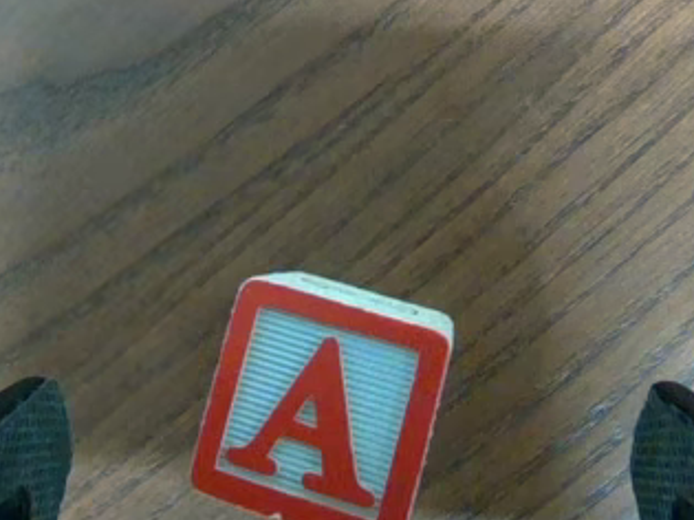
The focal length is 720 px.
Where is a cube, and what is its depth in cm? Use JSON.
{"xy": [335, 351], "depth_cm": 9.4}
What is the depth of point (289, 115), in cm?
13.3
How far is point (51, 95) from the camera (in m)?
0.14
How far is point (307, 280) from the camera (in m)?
0.11
